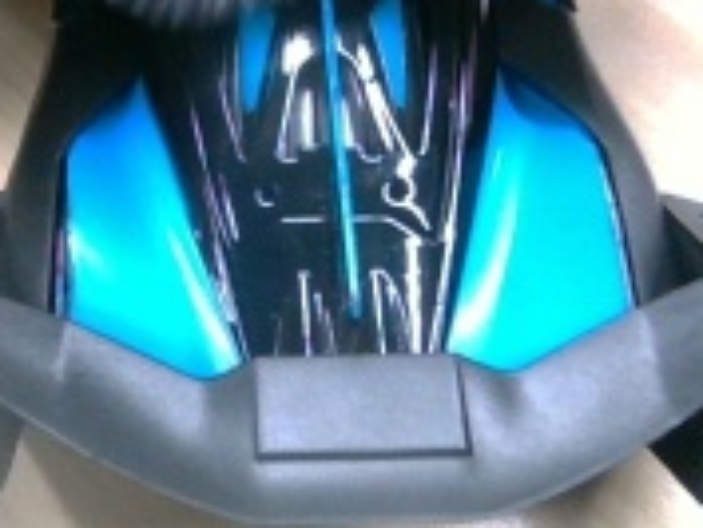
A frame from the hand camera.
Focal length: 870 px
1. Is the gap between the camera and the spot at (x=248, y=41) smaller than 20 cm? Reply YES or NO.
YES
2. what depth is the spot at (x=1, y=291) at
7.4 cm
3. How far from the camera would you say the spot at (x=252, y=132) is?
7.3 cm
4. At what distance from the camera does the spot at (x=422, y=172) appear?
7.4 cm
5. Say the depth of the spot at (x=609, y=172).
7.6 cm
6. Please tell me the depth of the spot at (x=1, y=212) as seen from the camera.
7.7 cm
